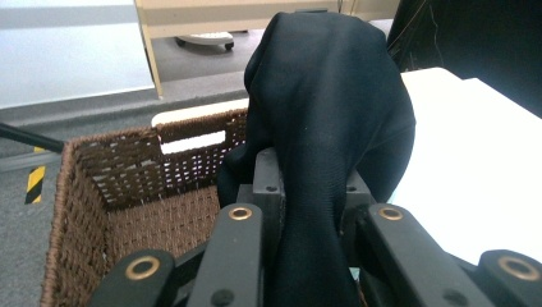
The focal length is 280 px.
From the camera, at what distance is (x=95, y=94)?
1373 mm

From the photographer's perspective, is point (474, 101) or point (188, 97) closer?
point (474, 101)

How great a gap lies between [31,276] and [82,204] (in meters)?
0.90

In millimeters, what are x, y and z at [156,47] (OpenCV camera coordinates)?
(-780, -719, 1877)

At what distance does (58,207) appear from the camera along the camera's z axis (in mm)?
229

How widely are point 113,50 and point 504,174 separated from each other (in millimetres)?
1466

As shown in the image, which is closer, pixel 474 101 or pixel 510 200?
pixel 510 200

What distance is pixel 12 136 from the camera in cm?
104.1

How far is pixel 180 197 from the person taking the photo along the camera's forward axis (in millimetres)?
383

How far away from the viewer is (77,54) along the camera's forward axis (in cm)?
121.2

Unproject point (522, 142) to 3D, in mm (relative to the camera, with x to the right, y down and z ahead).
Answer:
(501, -22, 549)

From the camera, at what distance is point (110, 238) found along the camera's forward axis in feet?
1.10

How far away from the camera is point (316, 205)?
77 mm

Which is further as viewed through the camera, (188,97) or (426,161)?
(188,97)

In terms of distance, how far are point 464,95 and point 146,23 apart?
1.27m

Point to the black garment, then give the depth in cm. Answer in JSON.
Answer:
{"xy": [326, 109], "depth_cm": 8.9}

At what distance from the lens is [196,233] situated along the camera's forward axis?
13.77 inches

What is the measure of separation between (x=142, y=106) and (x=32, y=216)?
26.54 inches
